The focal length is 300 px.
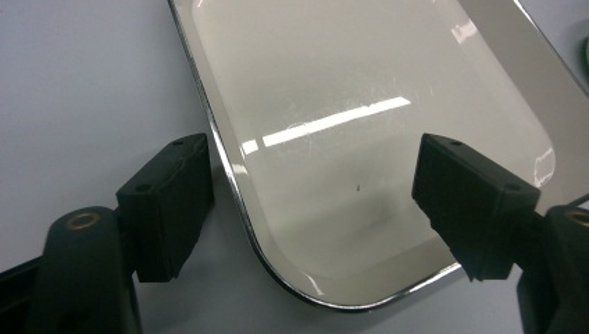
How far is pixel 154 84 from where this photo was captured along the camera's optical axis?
11.2 centimetres

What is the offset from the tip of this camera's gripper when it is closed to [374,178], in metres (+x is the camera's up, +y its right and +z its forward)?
(-0.009, 0.025, 0.006)

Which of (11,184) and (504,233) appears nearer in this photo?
(504,233)

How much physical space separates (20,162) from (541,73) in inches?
8.19

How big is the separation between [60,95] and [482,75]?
0.582ft

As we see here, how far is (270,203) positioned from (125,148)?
53 millimetres

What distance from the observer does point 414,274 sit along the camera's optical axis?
97 millimetres

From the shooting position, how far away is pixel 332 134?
117mm

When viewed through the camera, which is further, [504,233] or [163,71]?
[163,71]

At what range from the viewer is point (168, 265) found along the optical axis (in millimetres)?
64

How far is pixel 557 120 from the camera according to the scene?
0.440 ft

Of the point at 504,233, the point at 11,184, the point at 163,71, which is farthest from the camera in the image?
the point at 163,71

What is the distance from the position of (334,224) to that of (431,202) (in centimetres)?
3.3

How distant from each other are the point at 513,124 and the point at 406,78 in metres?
0.053

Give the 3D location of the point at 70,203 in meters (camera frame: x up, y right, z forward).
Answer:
(-0.011, -0.070, 0.093)

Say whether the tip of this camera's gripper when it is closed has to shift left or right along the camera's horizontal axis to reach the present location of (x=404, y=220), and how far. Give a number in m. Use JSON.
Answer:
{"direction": "right", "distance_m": 0.036}

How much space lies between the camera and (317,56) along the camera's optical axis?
130 mm

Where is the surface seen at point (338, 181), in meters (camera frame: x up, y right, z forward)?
(-0.005, 0.016, 0.111)

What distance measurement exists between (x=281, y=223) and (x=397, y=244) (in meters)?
0.042

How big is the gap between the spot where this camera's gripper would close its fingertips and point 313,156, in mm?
5

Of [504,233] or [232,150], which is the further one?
[232,150]

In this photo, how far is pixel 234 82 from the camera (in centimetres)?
11.7

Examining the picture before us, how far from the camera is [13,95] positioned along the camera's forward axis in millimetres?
101

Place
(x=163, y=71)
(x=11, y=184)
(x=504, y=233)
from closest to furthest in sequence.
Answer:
(x=504, y=233) → (x=11, y=184) → (x=163, y=71)

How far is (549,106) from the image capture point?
0.136m

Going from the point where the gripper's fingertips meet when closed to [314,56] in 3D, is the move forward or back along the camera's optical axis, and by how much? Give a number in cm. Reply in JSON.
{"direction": "forward", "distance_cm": 2.2}

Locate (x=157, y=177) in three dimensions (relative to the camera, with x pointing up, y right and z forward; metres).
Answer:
(-0.002, -0.030, 0.066)
